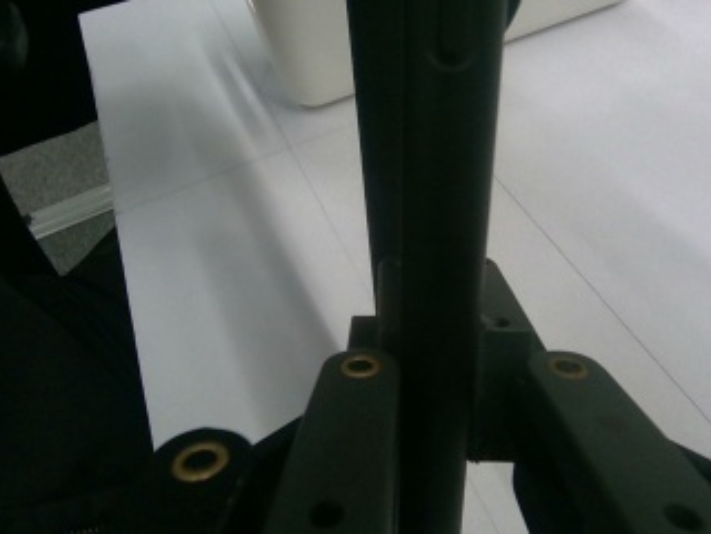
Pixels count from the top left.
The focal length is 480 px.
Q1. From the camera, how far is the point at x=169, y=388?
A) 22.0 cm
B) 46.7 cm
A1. A

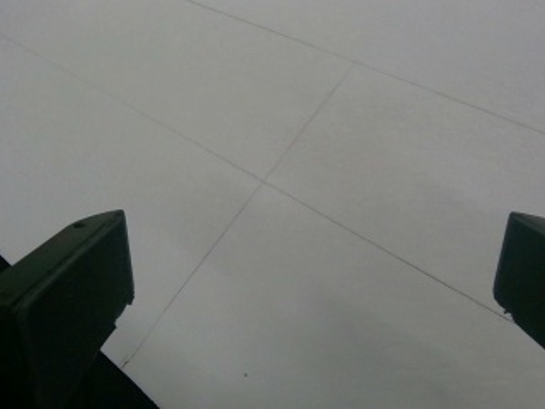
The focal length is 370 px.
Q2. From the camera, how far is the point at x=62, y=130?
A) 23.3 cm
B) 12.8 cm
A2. A

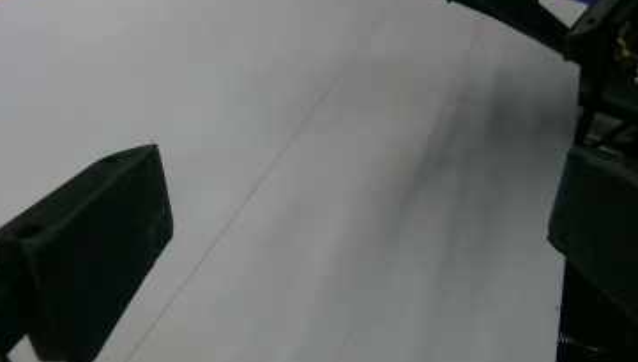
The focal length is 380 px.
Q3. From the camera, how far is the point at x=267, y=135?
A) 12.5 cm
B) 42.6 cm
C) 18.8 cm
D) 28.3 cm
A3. D

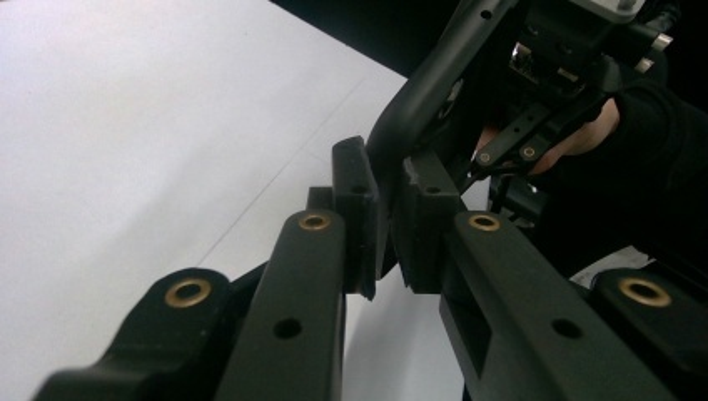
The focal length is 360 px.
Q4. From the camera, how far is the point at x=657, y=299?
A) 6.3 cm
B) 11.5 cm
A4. A

